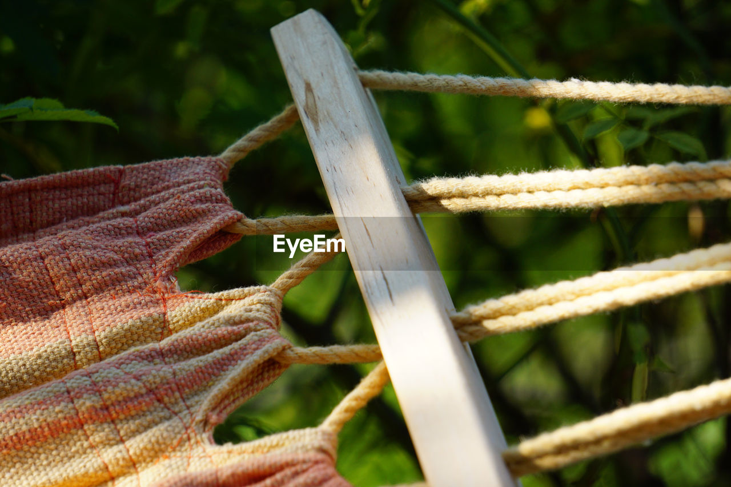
Which of these is closer to the viewer: the wooden spreader bar @ (392, 262) or the surface at (180, 218)?

The wooden spreader bar @ (392, 262).

Nearer to camera: the surface at (328, 51), or the surface at (155, 362)?

The surface at (155, 362).

Tell me the distance from the viewpoint to the surface at (216, 389).

37.0 cm.

The wooden spreader bar @ (392, 262) from the surface at (328, 51), distance?

14.7 cm.

